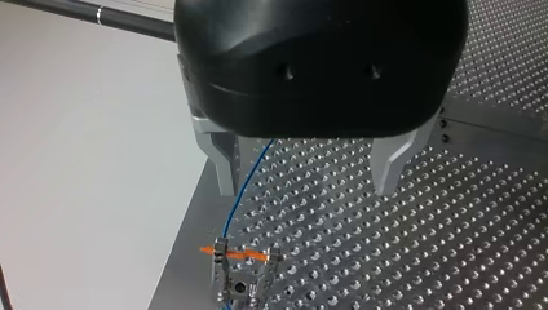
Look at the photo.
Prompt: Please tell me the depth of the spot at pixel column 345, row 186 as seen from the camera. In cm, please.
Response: 44.1 cm

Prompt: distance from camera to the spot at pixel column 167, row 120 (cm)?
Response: 48.9 cm

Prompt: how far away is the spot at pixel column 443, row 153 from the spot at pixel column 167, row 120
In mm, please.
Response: 353 mm

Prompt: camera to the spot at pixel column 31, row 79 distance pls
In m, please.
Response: 0.503 m

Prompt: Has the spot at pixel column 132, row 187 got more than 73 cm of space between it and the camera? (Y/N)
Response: N

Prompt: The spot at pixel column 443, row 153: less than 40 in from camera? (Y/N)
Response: Y

